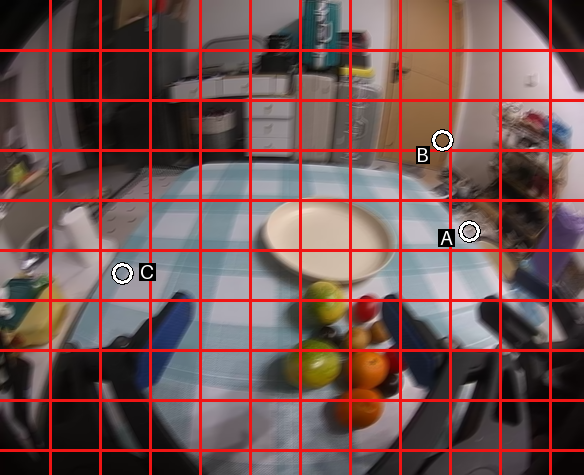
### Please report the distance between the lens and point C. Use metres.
About 0.269 m.

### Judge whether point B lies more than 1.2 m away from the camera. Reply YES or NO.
YES

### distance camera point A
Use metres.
It's 1.022 m away.

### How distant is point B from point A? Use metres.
Best guess: 1.418 m.

